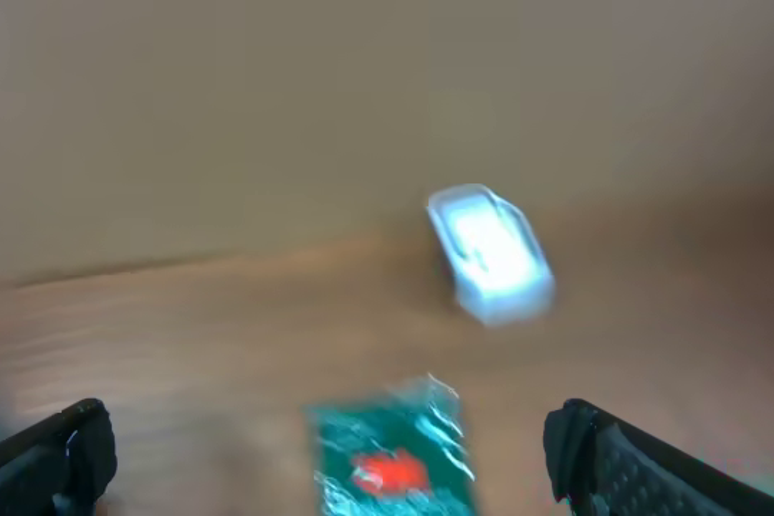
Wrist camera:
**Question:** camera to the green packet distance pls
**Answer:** ~43.7 centimetres

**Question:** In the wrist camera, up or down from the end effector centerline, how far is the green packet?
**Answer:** 30.1 centimetres down

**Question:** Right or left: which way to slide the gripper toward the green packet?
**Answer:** right

